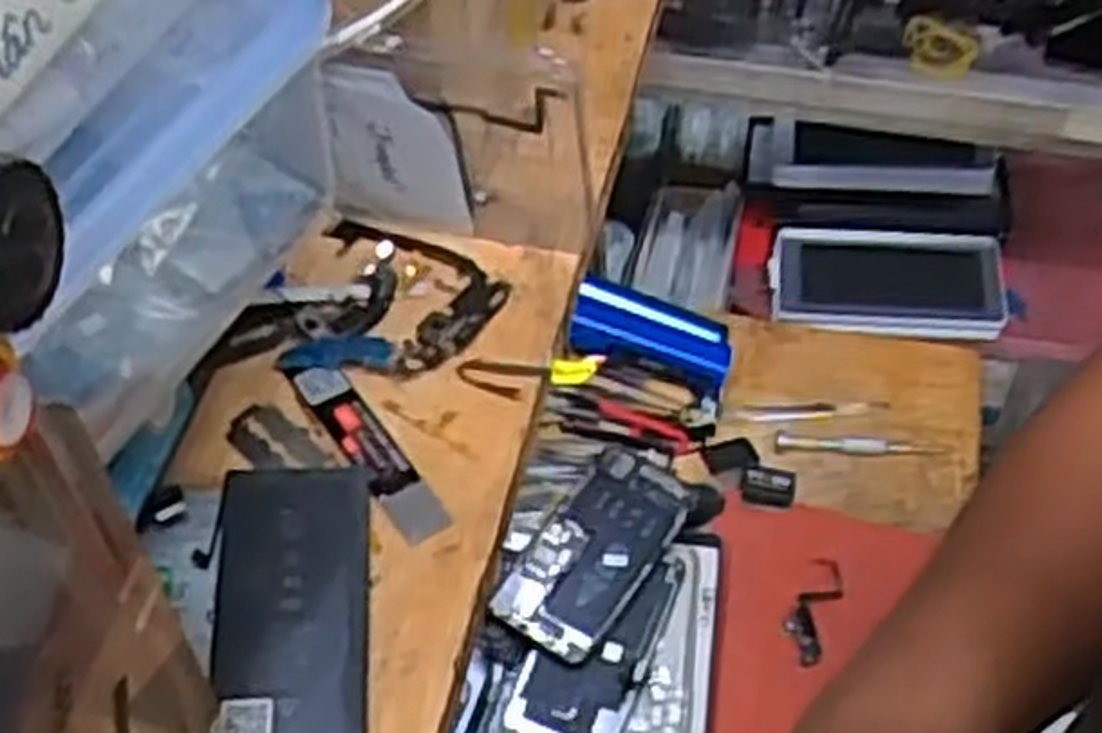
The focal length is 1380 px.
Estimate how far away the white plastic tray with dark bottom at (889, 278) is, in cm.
112.6
